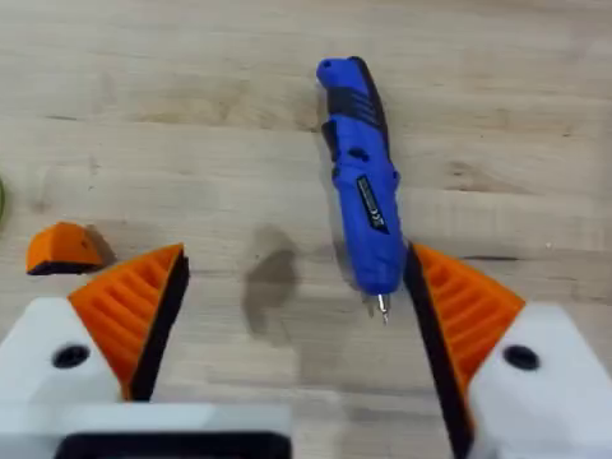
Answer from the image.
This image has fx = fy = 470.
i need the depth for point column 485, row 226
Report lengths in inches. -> 16.6 in
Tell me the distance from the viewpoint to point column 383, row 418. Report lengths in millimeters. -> 404 mm
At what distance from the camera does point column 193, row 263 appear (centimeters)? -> 41.2 cm
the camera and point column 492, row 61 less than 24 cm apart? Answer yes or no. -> No
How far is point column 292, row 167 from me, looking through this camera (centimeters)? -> 42.2 cm
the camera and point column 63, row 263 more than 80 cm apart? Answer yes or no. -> No
